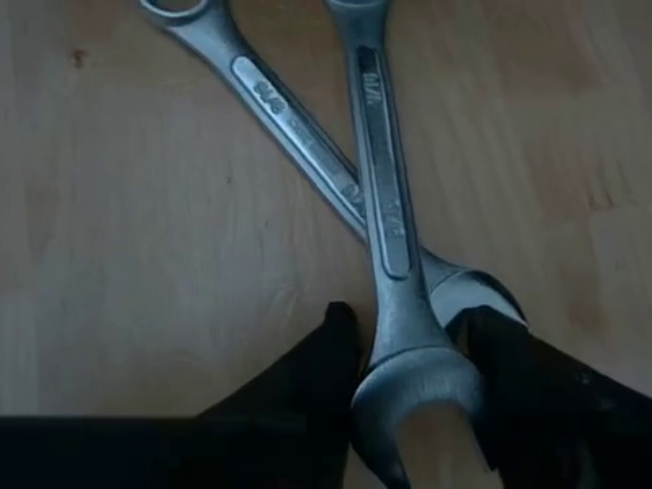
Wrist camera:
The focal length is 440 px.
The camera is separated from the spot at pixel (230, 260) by 108 millimetres.
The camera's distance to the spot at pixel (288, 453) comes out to 51 millimetres.
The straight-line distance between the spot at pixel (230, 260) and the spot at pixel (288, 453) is 63 millimetres.
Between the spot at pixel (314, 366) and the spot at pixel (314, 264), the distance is 37 millimetres.
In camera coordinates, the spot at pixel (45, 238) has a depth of 110 millimetres.
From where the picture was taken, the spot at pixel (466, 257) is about 110 millimetres away.
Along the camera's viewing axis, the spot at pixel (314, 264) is 107 millimetres out.
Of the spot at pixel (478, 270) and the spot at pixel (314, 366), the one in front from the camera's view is the spot at pixel (314, 366).
